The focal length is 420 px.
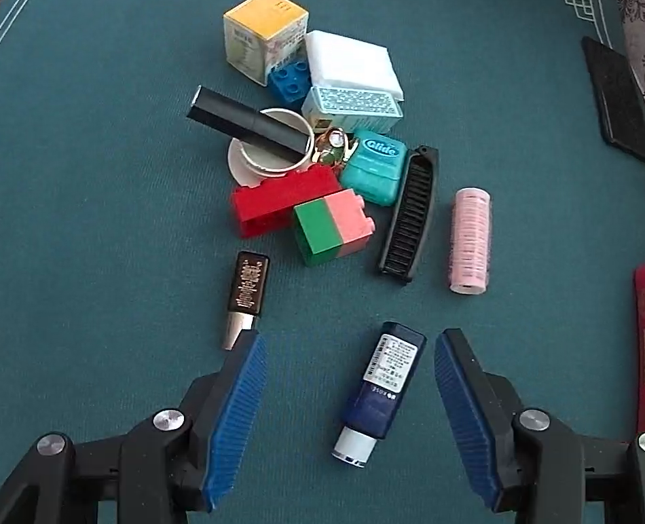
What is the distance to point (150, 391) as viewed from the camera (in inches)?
8.94

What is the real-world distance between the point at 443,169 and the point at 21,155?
32.8 cm

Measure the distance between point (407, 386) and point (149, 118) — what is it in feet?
0.84

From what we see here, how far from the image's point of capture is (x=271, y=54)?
0.867 feet

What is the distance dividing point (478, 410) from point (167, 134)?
10.67 inches

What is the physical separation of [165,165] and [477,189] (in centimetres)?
21.5

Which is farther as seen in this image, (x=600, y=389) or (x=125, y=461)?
(x=600, y=389)

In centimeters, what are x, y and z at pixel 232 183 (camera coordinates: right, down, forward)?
(-6.1, -5.2, 27.1)

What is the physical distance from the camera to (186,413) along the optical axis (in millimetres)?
83

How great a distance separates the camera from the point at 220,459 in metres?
0.08

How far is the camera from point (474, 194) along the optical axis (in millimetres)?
266

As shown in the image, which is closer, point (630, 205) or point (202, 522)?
point (202, 522)

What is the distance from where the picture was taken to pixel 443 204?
0.941ft

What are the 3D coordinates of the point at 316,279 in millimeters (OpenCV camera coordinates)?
(-4, 11, 260)

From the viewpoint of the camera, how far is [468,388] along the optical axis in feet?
0.29

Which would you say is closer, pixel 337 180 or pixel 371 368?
pixel 371 368

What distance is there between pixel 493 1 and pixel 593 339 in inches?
14.50

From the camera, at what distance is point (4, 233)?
237mm

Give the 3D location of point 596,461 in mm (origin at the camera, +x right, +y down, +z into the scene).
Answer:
(55, 42, 64)

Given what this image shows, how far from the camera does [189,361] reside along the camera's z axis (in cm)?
23.5

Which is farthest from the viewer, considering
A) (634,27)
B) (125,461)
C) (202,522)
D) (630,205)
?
(634,27)

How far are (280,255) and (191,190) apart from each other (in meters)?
0.07

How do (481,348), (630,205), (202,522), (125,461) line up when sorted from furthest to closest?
(630,205) → (481,348) → (202,522) → (125,461)
